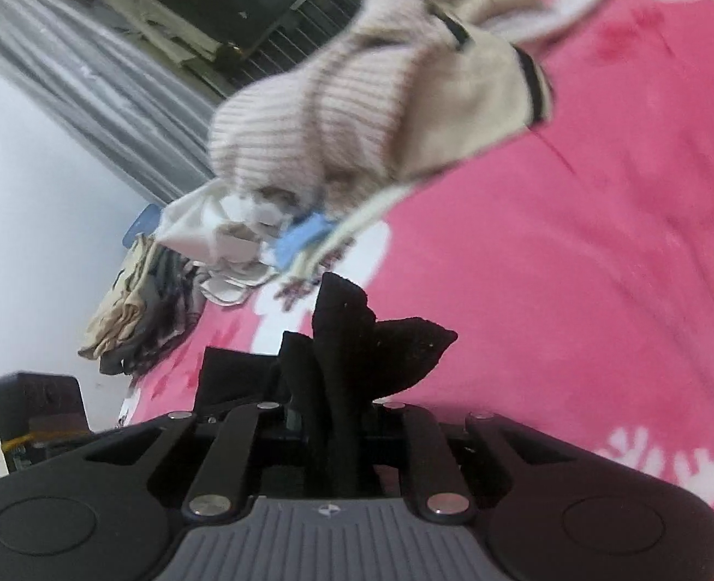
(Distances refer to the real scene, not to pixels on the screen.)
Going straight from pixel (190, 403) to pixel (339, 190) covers 0.301 meters.
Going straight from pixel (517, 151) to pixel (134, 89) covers 1.625 meters.
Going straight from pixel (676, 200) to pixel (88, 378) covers 1.636 meters.
